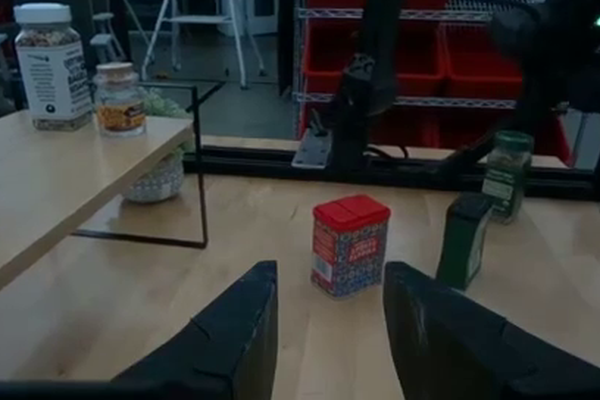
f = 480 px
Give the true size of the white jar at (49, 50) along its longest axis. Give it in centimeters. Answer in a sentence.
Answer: At its longest, the white jar at (49, 50) measures roughly 10.9 centimeters.
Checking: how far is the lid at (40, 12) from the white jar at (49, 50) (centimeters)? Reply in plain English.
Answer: Straight-line distance, the lid at (40, 12) to the white jar at (49, 50): 3.2 centimeters.
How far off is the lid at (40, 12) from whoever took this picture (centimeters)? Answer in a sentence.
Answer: Seen from the camera, the lid at (40, 12) lies at a depth of 40.2 centimeters.
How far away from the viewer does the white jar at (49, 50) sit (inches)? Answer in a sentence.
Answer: The white jar at (49, 50) appears at a camera distance of 16.0 inches.
